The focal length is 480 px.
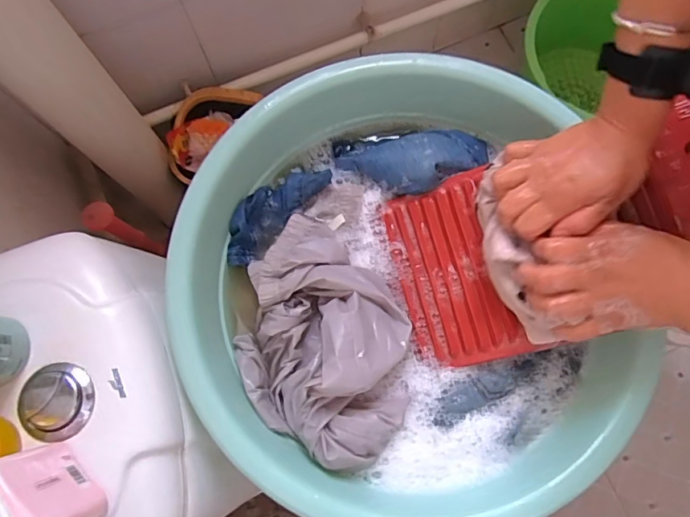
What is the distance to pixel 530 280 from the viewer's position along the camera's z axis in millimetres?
423

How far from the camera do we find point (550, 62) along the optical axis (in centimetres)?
117.0

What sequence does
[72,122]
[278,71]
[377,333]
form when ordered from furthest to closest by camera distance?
1. [278,71]
2. [72,122]
3. [377,333]

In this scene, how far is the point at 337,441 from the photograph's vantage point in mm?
456

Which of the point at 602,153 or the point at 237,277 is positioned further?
the point at 237,277

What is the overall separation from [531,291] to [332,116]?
0.293 meters

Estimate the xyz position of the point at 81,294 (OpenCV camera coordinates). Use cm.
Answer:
(-24.9, 3.4, 45.7)

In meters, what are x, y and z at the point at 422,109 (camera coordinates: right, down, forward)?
(0.092, -0.175, 0.568)

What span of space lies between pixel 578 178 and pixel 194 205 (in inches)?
14.45

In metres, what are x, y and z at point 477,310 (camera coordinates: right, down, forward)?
(0.137, 0.054, 0.500)

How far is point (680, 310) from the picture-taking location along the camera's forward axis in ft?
1.239

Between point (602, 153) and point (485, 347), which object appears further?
point (485, 347)

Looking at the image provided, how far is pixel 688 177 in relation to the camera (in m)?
0.438

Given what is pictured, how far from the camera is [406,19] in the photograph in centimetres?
97.8

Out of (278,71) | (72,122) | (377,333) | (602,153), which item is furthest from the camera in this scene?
(278,71)

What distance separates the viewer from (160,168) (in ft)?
2.926

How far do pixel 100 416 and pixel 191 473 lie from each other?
0.103 meters

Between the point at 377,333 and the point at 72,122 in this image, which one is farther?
the point at 72,122

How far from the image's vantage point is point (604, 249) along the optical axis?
0.399 metres

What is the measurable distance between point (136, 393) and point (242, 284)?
0.161 m

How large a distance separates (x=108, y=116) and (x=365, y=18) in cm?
54.6

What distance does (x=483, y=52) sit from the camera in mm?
1186

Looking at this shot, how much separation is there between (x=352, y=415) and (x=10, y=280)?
1.146 feet
